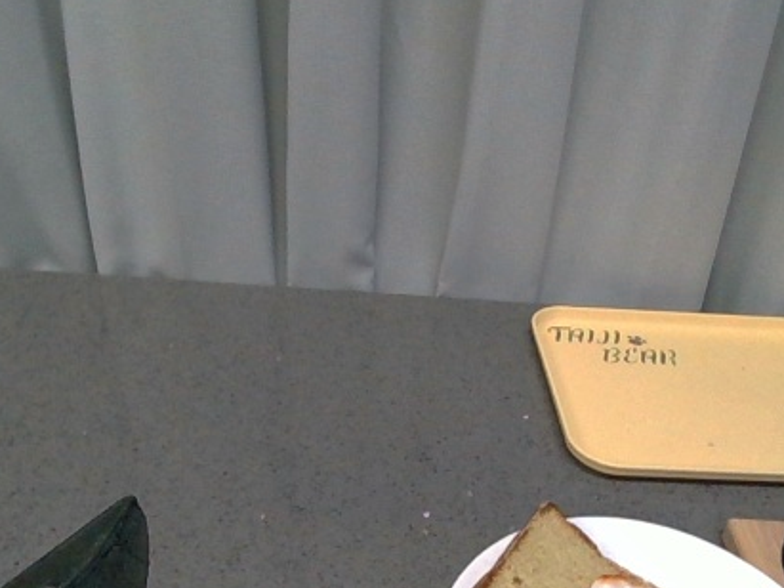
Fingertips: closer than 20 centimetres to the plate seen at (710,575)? no
